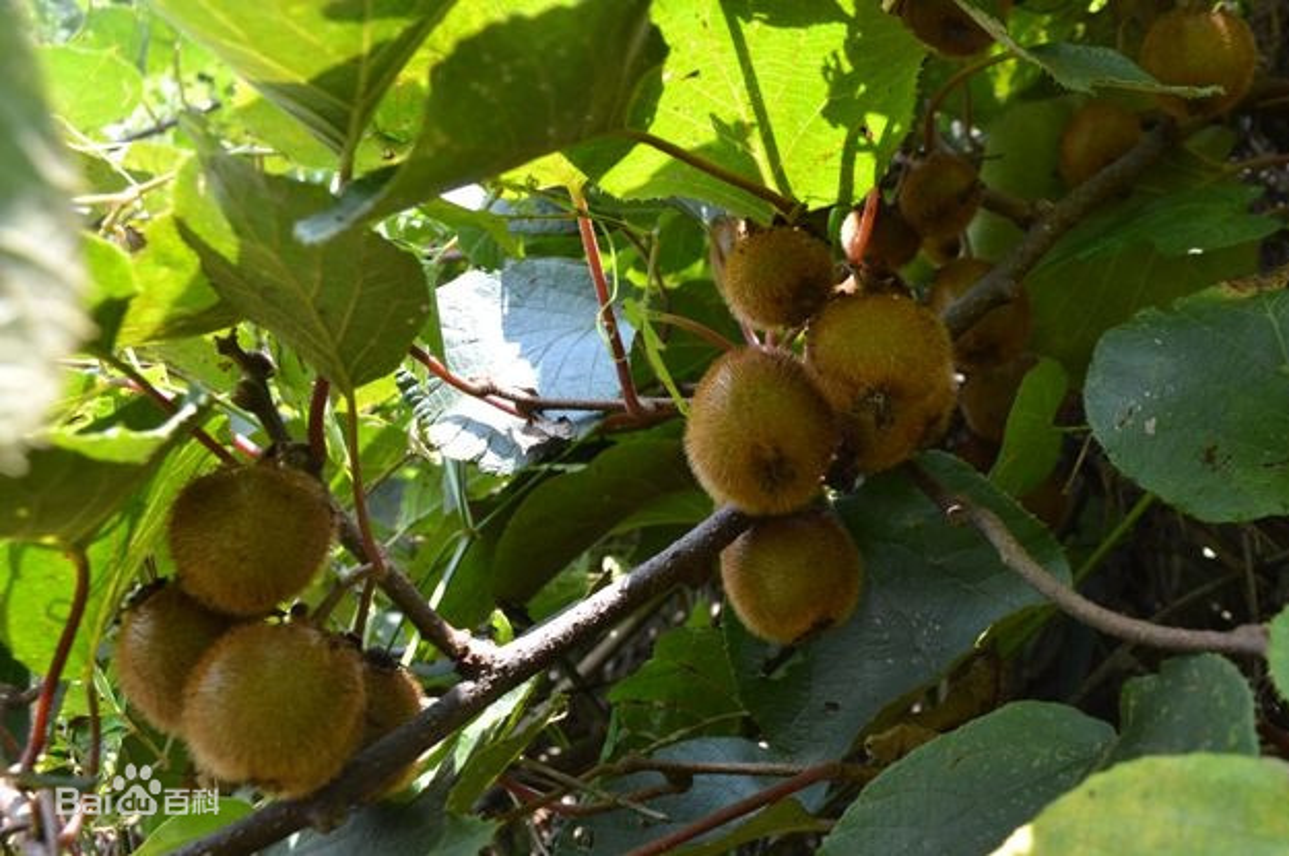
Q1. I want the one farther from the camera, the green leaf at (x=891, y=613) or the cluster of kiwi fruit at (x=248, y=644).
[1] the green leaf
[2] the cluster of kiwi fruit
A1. [1] the green leaf

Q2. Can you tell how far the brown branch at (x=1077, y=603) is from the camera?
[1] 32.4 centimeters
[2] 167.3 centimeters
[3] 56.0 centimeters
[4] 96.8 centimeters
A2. [3] 56.0 centimeters

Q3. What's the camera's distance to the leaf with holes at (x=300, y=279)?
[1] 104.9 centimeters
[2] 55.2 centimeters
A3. [2] 55.2 centimeters

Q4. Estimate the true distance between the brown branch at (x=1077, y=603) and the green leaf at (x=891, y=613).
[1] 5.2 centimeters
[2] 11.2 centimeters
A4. [2] 11.2 centimeters

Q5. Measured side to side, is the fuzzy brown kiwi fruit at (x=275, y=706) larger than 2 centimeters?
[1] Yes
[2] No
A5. [1] Yes

